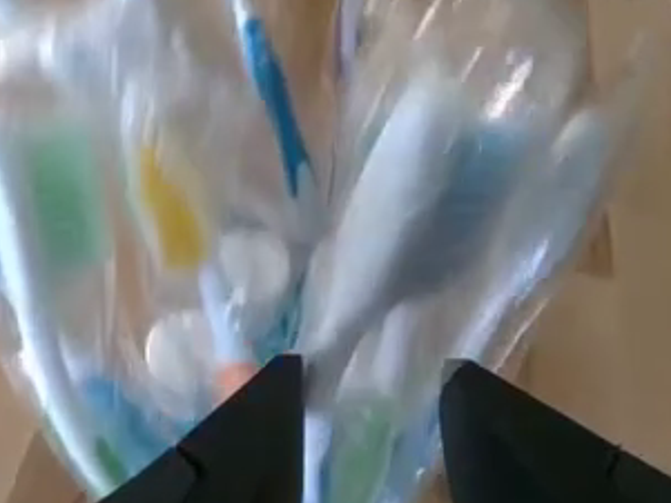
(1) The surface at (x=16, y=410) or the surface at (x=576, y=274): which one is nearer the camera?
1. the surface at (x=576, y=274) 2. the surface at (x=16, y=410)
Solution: 2
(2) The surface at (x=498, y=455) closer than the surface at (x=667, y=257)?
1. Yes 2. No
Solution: 1
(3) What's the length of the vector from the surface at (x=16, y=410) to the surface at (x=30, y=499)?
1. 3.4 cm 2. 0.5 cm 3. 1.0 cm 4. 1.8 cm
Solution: 1
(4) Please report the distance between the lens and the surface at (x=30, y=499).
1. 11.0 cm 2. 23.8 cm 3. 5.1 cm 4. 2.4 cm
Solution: 2
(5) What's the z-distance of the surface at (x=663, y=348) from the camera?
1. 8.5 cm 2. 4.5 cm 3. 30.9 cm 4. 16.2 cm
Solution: 3
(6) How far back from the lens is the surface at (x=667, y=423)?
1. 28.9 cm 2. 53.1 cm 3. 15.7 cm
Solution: 1
